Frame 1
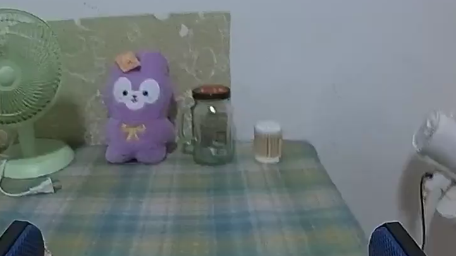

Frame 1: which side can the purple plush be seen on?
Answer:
left
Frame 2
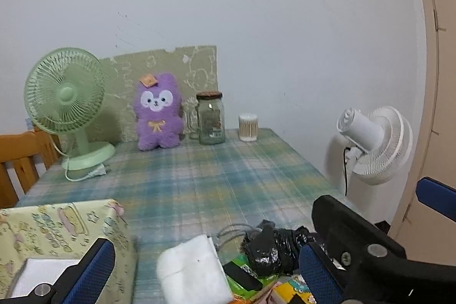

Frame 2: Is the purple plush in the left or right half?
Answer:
left
